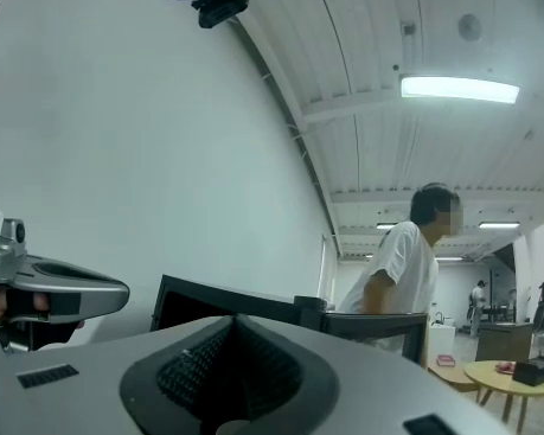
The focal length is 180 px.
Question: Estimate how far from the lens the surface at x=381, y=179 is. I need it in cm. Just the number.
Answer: 355.3

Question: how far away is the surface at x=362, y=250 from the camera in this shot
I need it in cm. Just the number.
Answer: 544.9

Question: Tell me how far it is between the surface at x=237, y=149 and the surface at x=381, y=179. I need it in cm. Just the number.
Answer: 340.9

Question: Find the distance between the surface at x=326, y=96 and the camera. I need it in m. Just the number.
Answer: 2.028

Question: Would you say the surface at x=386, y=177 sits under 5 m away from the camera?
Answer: yes

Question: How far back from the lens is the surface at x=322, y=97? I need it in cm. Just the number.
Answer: 204.9

